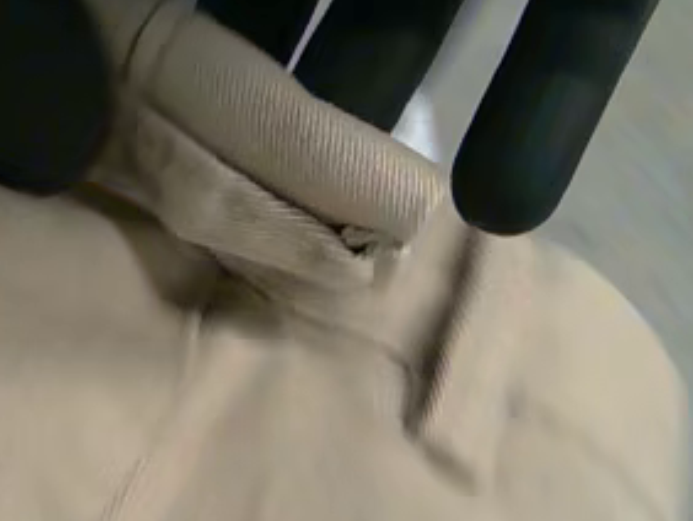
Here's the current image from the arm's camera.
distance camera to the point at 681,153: 75.2 cm
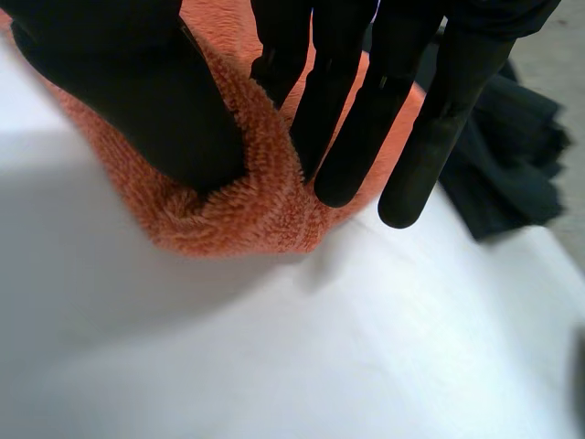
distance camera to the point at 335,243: 17.9 cm
